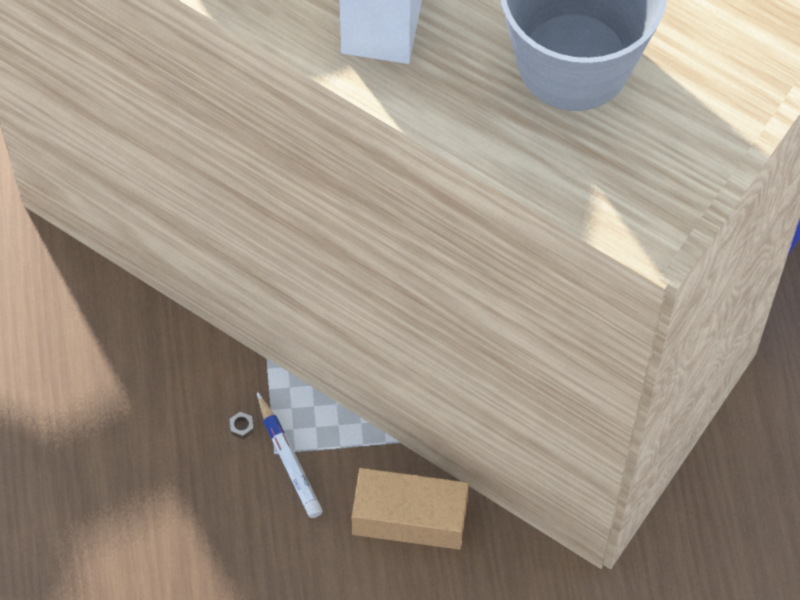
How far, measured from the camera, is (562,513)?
5.877ft

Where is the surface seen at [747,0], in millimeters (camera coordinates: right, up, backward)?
(199, 172, -1492)

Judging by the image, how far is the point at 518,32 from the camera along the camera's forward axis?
1393 mm

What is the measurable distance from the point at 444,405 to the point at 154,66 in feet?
1.07

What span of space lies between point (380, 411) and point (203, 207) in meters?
0.21

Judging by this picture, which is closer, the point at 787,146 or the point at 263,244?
the point at 787,146

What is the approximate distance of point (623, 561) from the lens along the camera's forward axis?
1837 mm

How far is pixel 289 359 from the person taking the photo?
6.145 feet

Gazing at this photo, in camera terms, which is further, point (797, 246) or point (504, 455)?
point (797, 246)

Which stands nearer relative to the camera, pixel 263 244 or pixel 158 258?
pixel 263 244

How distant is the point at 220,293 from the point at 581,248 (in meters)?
0.47

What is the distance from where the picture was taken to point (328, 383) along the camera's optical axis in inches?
73.40

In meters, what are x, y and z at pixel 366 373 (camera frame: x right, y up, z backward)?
(-0.023, -0.051, -1.801)

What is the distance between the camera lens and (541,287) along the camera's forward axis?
1510 mm

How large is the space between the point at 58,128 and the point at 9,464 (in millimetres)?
256

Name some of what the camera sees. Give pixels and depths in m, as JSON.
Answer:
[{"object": "box", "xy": [409, 508], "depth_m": 1.813}, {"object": "pencil", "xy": [290, 460], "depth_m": 1.857}]

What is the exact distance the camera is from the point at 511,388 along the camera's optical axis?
1.66 meters

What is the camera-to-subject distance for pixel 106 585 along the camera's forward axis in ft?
6.00
